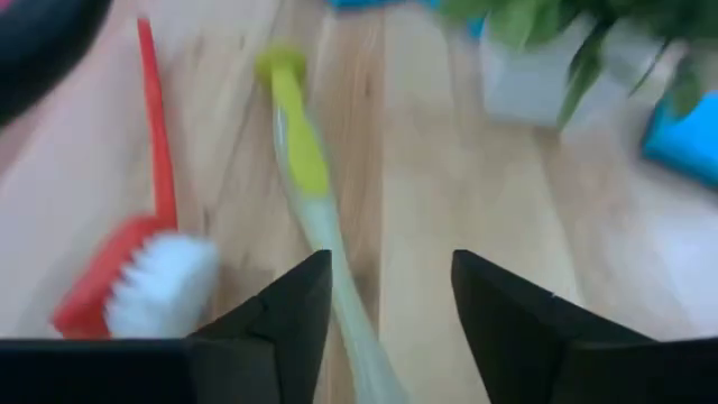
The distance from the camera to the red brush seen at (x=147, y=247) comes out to 118mm.
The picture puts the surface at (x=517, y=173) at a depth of 193mm.
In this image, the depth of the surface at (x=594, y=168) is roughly 200mm.
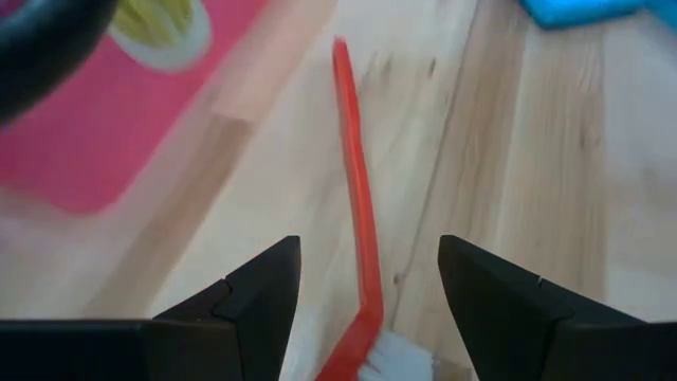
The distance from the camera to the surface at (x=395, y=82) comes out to 202mm.
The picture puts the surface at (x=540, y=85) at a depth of 192mm.
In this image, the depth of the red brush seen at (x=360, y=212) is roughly 160mm.
